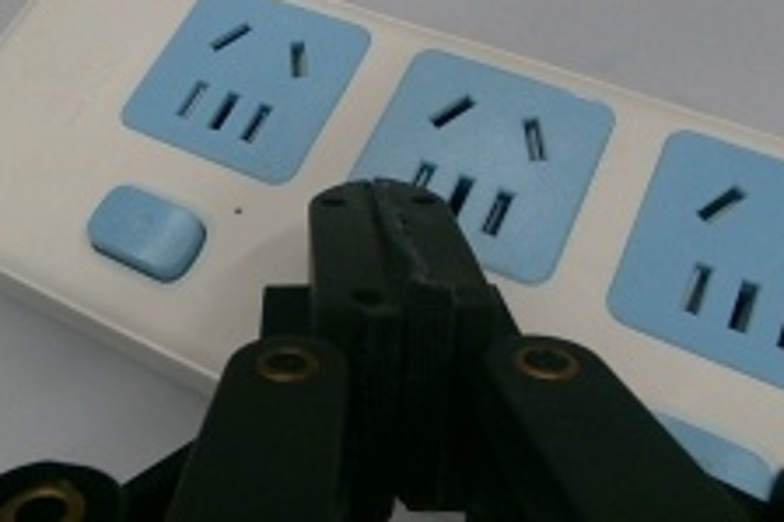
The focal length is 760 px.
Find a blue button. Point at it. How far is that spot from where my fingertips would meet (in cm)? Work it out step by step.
Where the fingertips would meet: at (386, 255), depth ~ 11.2 cm
Blue button: at (145, 232), depth ~ 11.8 cm
Ahead = object depth - fingertip depth = 11.8 - 11.2 = 0.6 cm
Right of the fingertips ~ -3.7 cm
Down from the fingertips ~ -0.3 cm
Total distance = sqrt(ahead**2 + right**2 + down**2) = sqrt(0.6**2 + (-3.7)**2 + (-0.3)**2) = 3.8 cm
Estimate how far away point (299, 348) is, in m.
0.075
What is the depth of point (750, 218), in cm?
11.0
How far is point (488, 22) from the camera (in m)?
0.168
